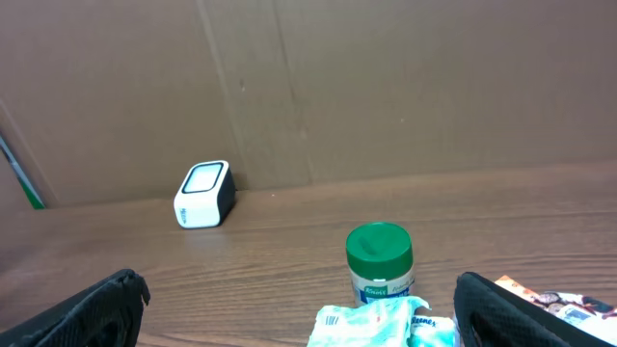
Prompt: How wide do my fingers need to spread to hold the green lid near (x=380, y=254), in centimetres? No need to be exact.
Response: Around 6 cm, I'd say.

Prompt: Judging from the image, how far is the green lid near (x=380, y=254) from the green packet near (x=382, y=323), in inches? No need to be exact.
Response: Close to 2 in.

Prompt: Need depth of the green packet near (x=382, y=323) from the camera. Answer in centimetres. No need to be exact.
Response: Looks like 27 cm.

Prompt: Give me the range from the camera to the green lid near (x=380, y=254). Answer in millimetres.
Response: It's roughly 295 mm from the lens.

